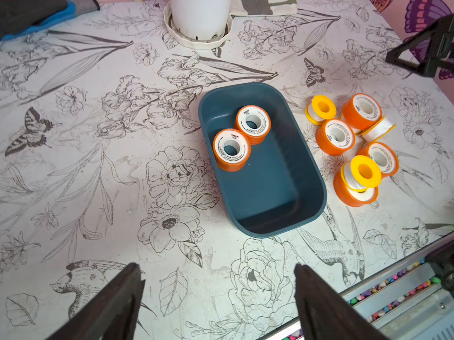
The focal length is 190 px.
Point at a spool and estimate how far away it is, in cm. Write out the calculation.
Pixel: (231, 143)
Edges: (231, 128), (231, 171)
Size in the image = 171 - 128 = 43 px
Real size ≈ 7.6 cm
Depth = focal length * real size / size in the image = 190 * 7.6 / 43 = 33.6 cm
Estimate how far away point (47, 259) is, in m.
0.275
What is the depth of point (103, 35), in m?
0.434
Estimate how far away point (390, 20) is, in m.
0.631
